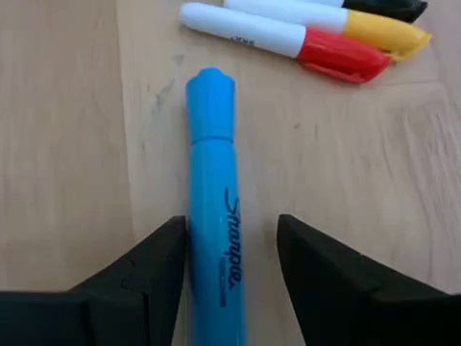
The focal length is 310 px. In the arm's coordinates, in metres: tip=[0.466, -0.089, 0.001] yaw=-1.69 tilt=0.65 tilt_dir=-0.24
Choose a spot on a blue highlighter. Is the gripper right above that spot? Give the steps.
Blue highlighter: at (214, 183)
Where the gripper would land: (229, 228)
Gap right in the picture ≈ -0.007 m
Gap up in the picture ≈ 0.011 m
Picture right, in the arm's axes = (cos(yaw), sin(yaw)) = (cos(-1.69), sin(-1.69)) = (-0.119, -0.993)
Picture up, in the arm's axes = (-sin(yaw), cos(yaw)) = (0.993, -0.119)
Move = gap right × picture right + gap up × picture up = -0.007 × (-0.119, -0.993) + 0.011 × (0.993, -0.119) = (0.012, 0.006) m
Goal = tip + move = (0.466, -0.089) + (0.012, 0.006) = (0.478, -0.083) m
Distance to move = √(0.012² + 0.006²) = 0.013 m
Lined up (within 0.02 m)? 0.013 < 0.02, so yes
